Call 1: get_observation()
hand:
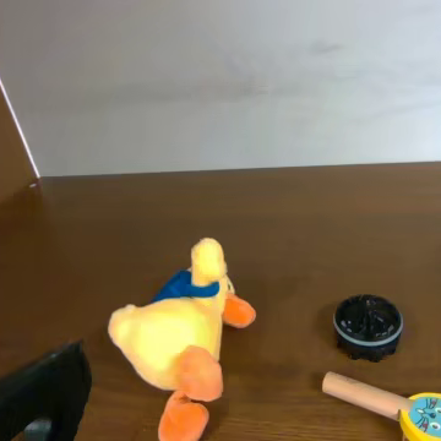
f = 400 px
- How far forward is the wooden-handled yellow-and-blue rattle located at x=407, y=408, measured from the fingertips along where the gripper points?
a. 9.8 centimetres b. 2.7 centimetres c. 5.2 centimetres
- a
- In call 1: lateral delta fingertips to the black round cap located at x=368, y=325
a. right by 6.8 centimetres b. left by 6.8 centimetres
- a
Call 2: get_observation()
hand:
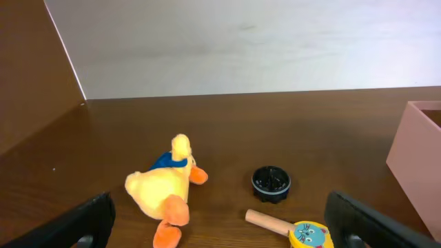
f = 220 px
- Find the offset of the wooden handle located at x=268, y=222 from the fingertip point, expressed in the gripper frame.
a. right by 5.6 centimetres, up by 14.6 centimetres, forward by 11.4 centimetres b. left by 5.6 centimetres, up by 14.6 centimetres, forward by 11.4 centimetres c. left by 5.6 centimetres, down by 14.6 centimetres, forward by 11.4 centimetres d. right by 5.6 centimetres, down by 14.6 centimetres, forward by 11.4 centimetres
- d
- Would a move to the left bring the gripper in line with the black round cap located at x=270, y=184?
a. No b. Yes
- a
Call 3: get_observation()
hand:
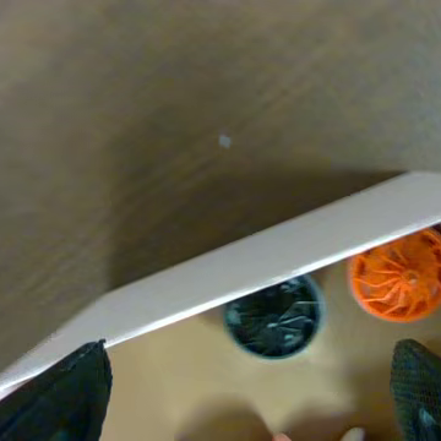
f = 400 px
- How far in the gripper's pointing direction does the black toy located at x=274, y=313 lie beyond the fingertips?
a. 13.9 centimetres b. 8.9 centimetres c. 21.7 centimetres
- b
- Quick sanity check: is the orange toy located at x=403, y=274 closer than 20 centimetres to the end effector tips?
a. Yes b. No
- a
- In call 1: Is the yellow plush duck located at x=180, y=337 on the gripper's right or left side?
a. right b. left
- b
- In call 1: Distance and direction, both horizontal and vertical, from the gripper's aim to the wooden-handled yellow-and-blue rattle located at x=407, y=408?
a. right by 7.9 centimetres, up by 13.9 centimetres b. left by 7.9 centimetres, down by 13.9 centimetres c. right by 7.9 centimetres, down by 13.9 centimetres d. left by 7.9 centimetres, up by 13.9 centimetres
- c
